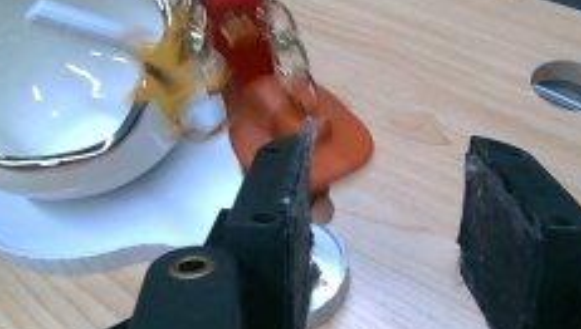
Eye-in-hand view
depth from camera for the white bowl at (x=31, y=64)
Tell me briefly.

The camera is 318 millimeters from the white bowl at (x=31, y=64).

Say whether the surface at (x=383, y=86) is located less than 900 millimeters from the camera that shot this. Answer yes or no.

yes

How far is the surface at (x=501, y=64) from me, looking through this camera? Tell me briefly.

Maybe 363 millimeters.

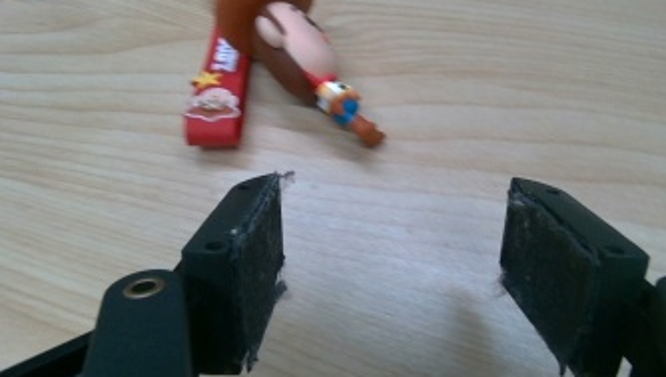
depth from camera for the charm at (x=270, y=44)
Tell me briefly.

The camera is 144 millimeters from the charm at (x=270, y=44).

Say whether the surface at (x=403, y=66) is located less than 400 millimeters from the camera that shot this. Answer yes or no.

yes

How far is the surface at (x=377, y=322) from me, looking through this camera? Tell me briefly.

Maybe 117 millimeters.

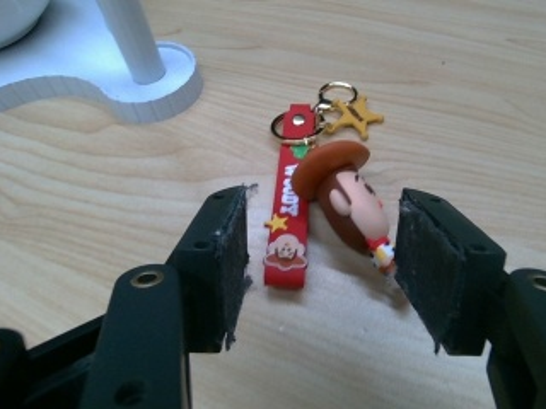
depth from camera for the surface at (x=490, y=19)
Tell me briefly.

The camera is 252 millimeters from the surface at (x=490, y=19).

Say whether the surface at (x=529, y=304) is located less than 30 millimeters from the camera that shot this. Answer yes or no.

no

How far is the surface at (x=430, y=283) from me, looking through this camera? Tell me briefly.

Maybe 86 millimeters.

